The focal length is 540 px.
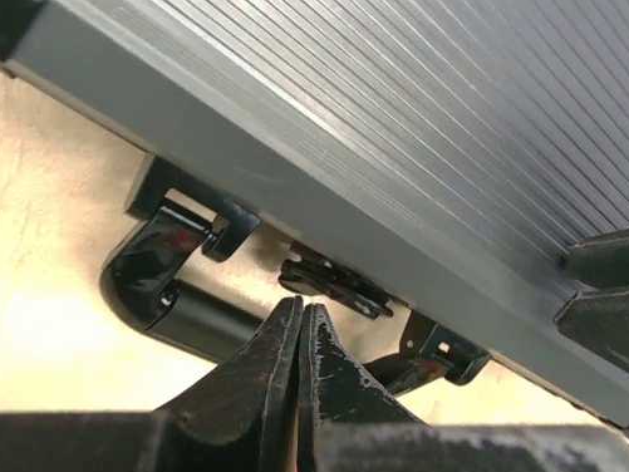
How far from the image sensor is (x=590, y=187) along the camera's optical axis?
6.37 inches

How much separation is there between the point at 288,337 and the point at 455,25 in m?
0.084

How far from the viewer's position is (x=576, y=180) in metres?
0.158

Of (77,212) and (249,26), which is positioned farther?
(77,212)

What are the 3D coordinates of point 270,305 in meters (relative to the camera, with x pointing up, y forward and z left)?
(-0.029, 0.229, 0.018)

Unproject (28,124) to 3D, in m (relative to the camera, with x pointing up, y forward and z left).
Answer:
(0.037, 0.179, 0.094)

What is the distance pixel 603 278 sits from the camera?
157 millimetres

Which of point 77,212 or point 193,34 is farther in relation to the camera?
point 77,212

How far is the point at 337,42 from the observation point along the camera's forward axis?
116 millimetres

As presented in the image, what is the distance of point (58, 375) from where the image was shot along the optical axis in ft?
0.652

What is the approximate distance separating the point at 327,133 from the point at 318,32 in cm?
2.2

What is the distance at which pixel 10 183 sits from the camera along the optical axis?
0.180 meters

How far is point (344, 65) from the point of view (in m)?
0.118

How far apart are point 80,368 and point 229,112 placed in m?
0.137

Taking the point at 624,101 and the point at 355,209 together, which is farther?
the point at 624,101

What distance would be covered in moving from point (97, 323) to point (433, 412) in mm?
179

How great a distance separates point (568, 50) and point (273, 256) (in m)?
0.131

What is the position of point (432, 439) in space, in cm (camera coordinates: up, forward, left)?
(-1.3, 3.3, -0.7)

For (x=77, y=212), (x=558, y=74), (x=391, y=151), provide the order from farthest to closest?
1. (x=77, y=212)
2. (x=558, y=74)
3. (x=391, y=151)

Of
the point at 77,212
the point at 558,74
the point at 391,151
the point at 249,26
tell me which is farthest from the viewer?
the point at 77,212

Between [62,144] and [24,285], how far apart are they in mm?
50

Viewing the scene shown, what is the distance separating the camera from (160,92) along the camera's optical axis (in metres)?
0.104

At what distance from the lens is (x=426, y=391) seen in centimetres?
28.2
